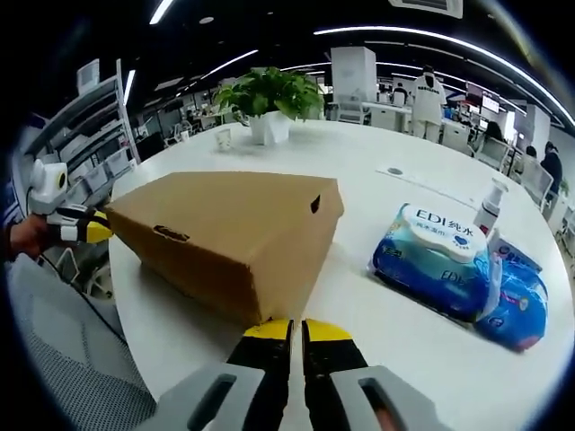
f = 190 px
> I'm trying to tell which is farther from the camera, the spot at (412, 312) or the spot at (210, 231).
The spot at (412, 312).
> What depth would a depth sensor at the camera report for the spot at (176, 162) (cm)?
69 cm.
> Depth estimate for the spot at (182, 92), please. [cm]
413 cm.
